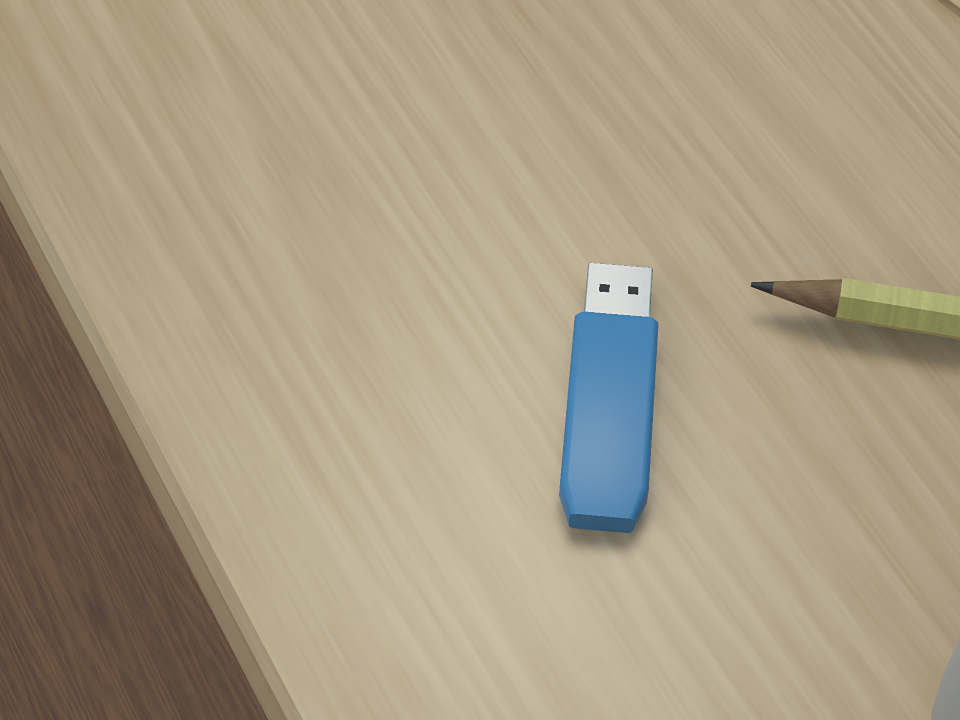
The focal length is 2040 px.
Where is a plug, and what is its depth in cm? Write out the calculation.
Pixel: (610, 401)
Opposite edges: (568, 394), (653, 401)
Apparent size = √((653 − 568)² + (401 − 394)²) = 85 px
True size ≈ 1.5 cm
Depth = focal length × true size ÷ apparent size = 2040 × 1.5 ÷ 85 = 36.0 cm
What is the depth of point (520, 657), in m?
0.34
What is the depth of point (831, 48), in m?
0.41
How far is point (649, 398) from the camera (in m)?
0.36
